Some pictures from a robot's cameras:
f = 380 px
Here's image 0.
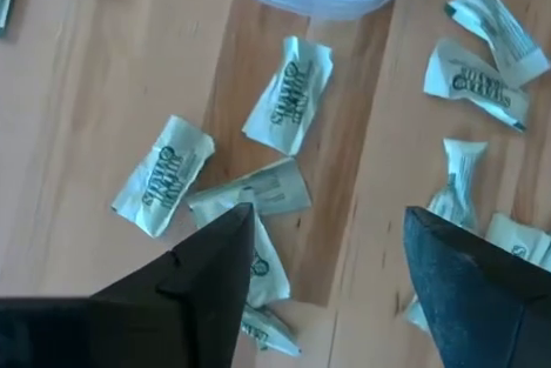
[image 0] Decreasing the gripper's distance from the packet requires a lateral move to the left.
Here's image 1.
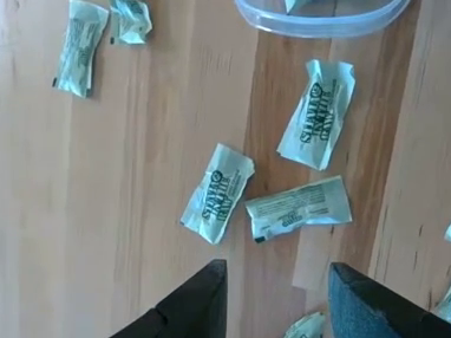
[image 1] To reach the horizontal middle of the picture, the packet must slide left.
